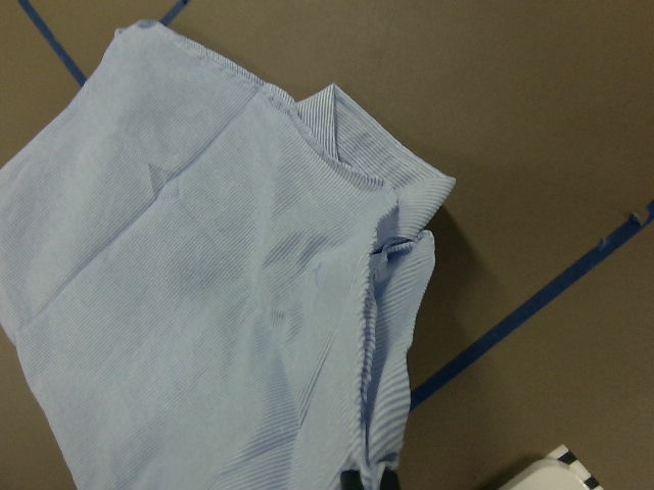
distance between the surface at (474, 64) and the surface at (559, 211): 0.12 m.
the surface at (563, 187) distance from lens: 0.32 m.
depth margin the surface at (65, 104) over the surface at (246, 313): 0.09 m.
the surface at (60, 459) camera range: 0.38 m.
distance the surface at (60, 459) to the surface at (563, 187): 0.44 m.
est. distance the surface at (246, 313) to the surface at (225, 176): 0.11 m.
